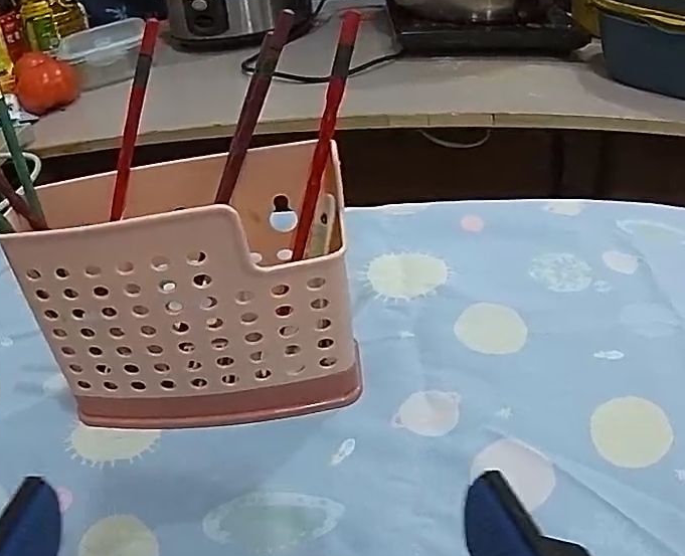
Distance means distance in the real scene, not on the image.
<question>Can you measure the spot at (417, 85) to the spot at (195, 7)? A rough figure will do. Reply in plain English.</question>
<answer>The straight-line distance between the spot at (417, 85) and the spot at (195, 7) is 39 centimetres.</answer>
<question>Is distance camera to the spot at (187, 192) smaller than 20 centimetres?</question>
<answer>No.</answer>
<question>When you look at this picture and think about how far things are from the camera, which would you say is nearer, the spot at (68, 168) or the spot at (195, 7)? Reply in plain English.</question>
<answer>Comparing how far the spot at (68, 168) and the spot at (195, 7) are from the camera, the nearer is the spot at (68, 168).</answer>
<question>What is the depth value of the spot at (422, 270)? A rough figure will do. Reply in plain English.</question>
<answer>The camera is separated from the spot at (422, 270) by 47 centimetres.</answer>
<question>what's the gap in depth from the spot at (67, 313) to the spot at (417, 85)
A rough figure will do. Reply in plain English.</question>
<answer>The depth of the spot at (417, 85) exceeds that of the spot at (67, 313) by 42 centimetres.</answer>
